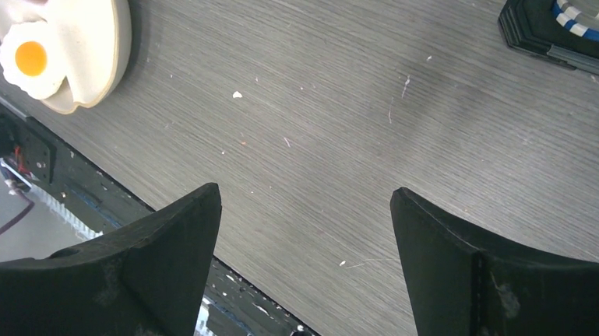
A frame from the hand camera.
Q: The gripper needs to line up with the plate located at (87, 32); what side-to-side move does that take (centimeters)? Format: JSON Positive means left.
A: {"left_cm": 22.8}
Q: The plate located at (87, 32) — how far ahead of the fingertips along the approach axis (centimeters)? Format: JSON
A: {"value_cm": 23.5}
